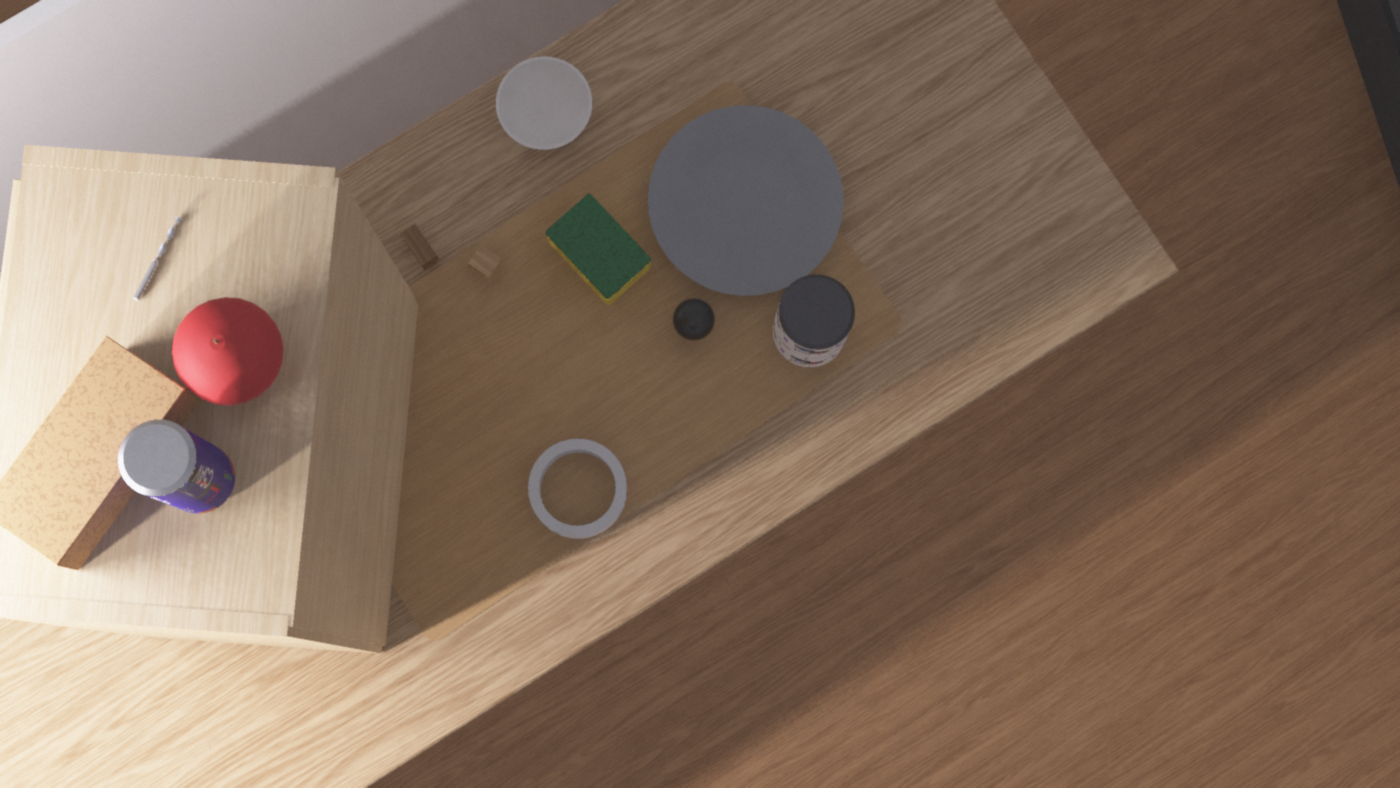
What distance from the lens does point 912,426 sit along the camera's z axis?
201.3 cm

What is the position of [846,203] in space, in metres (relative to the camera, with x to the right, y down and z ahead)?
(0.151, -0.196, 2.048)

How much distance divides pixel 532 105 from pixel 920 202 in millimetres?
412

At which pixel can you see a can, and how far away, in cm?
(813, 320), 191.3 cm

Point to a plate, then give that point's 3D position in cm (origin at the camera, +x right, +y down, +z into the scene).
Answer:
(745,200), at (4.7, -19.8, 203.9)

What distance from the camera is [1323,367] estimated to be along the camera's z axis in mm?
2822

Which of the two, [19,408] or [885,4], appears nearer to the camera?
[19,408]

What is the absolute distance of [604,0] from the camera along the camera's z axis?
2.75m

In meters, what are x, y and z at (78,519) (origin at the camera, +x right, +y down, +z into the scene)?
(-0.448, 0.090, 1.435)

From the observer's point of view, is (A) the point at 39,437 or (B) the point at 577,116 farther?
(B) the point at 577,116

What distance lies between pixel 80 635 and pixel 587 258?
0.62 meters

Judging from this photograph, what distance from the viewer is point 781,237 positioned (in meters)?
2.03

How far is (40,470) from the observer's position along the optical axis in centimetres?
144.0

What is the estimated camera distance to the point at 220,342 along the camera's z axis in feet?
4.71

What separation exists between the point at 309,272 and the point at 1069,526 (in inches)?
60.11

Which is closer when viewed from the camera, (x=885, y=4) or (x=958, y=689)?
(x=885, y=4)

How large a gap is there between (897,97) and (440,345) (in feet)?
1.76

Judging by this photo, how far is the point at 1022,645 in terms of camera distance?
108.46 inches

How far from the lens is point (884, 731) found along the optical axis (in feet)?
8.97
